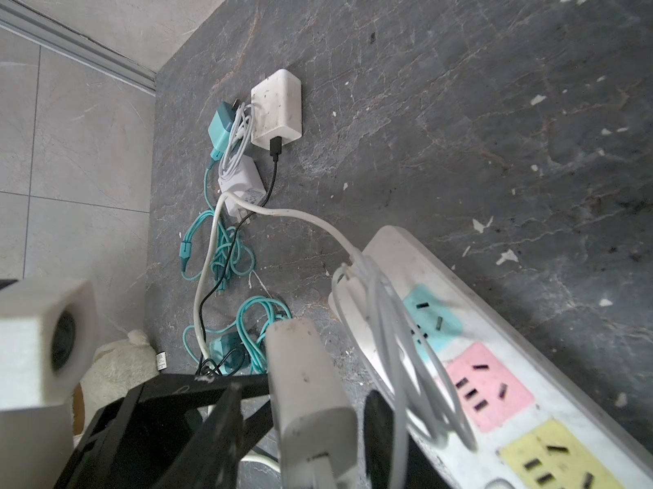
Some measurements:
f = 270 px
pixel <511, 288> depth estimate:
7.0 inches
camera-nearest of the teal plug located at <221, 127> and pixel <118, 204>:
The teal plug located at <221, 127>
sensor-to-large white plug located at <276, 108> distance:
10.6 inches
depth excess of the small white plug located at <242, 180> over the end teal socket located at <430, 322>:
5.0 inches
how much farther pixel <177, 114> is than pixel <436, 232>:
10.7 inches
pixel <350, 353> depth (from camera):
9.5 inches
pixel <419, 271> depth from viewpoint:
7.2 inches
